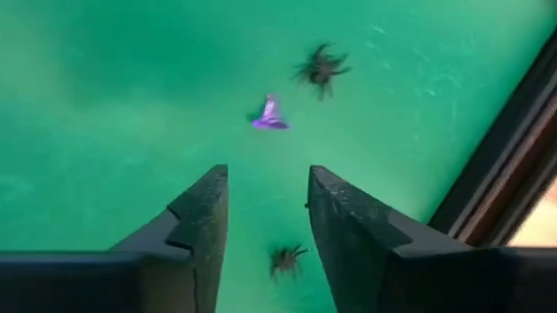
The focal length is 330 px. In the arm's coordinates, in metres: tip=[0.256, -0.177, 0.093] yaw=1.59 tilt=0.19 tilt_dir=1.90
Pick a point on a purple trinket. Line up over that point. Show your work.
Purple trinket: pixel (267, 113)
Spot straight below the gripper: (233, 110)
Offset right in the picture ~ 0.022 m
Offset up in the picture ~ -0.003 m
Picture right, in the arm's axes = (cos(yaw), sin(yaw)) = (cos(1.59), sin(1.59)) = (-0.019, 1.000)
Picture up, in the arm's axes = (-sin(yaw), cos(yaw)) = (-1.000, -0.019)
Move = offset right * picture right + offset up * picture up = 0.022 * (-0.019, 1.000) + (-0.003) * (-1.000, -0.019) = (0.003, 0.022) m
Target = tip + move = (0.256, -0.177) + (0.003, 0.022) = (0.259, -0.155) m
Distance to move = sqrt(0.003**2 + 0.022**2) = 0.022 m
Already lined up (within 0.02 m)? 0.022 >= 0.02, so no
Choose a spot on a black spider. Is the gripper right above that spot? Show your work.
Black spider: pixel (320, 67)
Spot straight below the gripper: (233, 110)
Offset right in the picture ~ 0.055 m
Offset up in the picture ~ 0.024 m
Picture right, in the arm's axes = (cos(yaw), sin(yaw)) = (cos(1.59), sin(1.59)) = (-0.019, 1.000)
Picture up, in the arm's axes = (-sin(yaw), cos(yaw)) = (-1.000, -0.019)
Move = offset right * picture right + offset up * picture up = 0.055 * (-0.019, 1.000) + 0.024 * (-1.000, -0.019) = (-0.025, 0.055) m
Target = tip + move = (0.256, -0.177) + (-0.025, 0.055) = (0.231, -0.122) m
Distance to move = sqrt((-0.025)**2 + 0.055**2) = 0.060 m
Lined up (within 0.02 m)? 0.060 >= 0.02, so no
